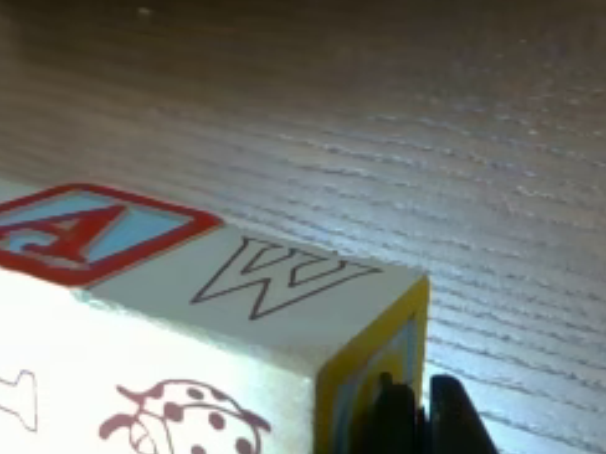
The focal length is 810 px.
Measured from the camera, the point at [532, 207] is 18.9 centimetres away.
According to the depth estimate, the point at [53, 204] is 12.4 centimetres from the camera.
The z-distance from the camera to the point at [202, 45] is 21.1 centimetres.
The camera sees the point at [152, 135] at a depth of 22.0 centimetres.
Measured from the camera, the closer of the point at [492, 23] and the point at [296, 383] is the point at [296, 383].
